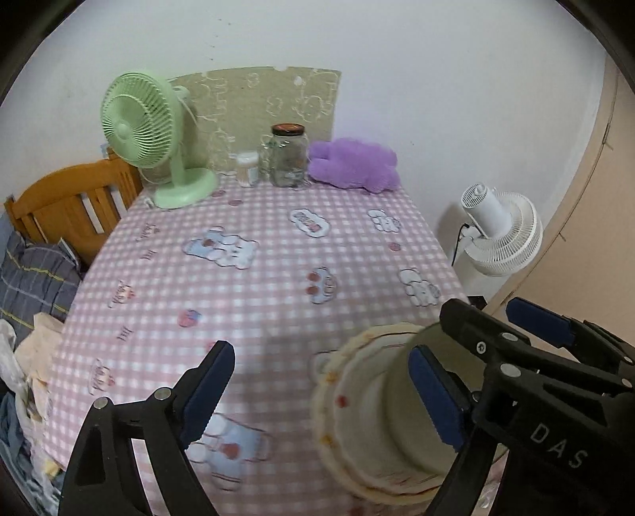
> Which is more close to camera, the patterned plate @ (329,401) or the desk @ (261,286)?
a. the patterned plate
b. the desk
a
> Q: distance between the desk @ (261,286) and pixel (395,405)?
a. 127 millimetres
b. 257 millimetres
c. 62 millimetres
b
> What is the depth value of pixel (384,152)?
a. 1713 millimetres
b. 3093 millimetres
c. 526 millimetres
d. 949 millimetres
c
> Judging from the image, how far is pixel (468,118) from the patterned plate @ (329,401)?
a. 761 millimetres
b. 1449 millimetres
a
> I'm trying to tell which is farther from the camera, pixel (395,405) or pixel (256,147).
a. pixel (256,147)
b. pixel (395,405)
a
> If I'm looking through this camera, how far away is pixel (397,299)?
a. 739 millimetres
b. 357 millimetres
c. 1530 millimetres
b
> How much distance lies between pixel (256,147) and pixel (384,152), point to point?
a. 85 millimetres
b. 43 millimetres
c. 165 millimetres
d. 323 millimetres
d
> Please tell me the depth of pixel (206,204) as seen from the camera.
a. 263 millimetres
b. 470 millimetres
b
